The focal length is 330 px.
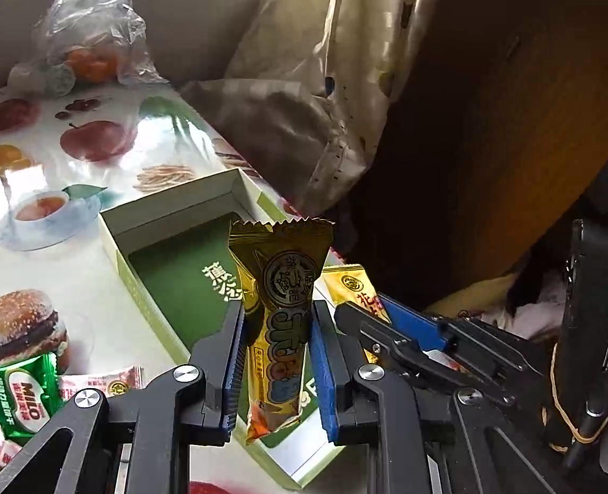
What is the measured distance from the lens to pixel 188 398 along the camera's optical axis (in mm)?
72

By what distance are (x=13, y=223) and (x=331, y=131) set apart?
22.88 inches

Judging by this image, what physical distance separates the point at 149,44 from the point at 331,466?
0.688 meters

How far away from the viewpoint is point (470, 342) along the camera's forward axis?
165 millimetres

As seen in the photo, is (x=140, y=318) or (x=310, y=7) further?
(x=310, y=7)

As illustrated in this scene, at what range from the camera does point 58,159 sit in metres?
0.265

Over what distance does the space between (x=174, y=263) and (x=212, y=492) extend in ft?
0.596

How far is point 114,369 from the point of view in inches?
7.35

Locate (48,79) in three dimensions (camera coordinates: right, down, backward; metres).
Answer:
(-0.340, -0.223, -0.297)

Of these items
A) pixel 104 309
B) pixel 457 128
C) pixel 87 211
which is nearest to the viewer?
pixel 104 309

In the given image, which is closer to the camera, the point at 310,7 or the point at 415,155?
the point at 310,7

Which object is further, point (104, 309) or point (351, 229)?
point (351, 229)

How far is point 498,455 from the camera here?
0.054m

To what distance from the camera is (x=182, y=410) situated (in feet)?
0.224

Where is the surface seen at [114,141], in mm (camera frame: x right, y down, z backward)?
(-214, -119, -315)

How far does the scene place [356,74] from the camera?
1.862 ft

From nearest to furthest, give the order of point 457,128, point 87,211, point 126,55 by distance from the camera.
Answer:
1. point 87,211
2. point 126,55
3. point 457,128

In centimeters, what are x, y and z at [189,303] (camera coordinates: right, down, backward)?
(-8.8, 4.5, -24.2)

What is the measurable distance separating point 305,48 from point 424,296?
0.800 m

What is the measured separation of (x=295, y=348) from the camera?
11.3 cm

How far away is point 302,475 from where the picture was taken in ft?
0.615

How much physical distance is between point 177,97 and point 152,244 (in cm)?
27.5

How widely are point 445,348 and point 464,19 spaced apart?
2.410 ft
